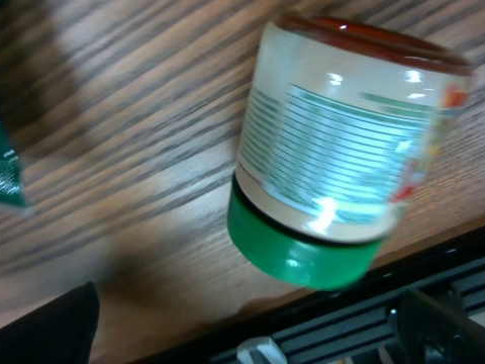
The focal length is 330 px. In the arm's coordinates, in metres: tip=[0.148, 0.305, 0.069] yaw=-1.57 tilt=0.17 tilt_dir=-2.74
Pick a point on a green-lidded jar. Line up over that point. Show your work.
Green-lidded jar: pixel (358, 94)
Where the gripper would land: (243, 228)
Gap right in the picture ~ 0.031 m
Gap up in the picture ~ 0.052 m
Picture right, in the arm's axes = (cos(yaw), sin(yaw)) = (cos(-1.57), sin(-1.57)) = (0.001, -1.000)
Picture up, in the arm's axes = (-sin(yaw), cos(yaw)) = (1.000, 0.001)
Move = gap right * picture right + gap up * picture up = 0.031 * (0.001, -1.000) + 0.052 * (1.000, 0.001) = (0.052, -0.031) m
Target = tip + move = (0.148, 0.305) + (0.052, -0.031) = (0.200, 0.274) m
Length of the move = sqrt(0.052**2 + (-0.031)**2) = 0.061 m
Lined up to begin with (within 0.02 m)? 0.061 >= 0.02, so no
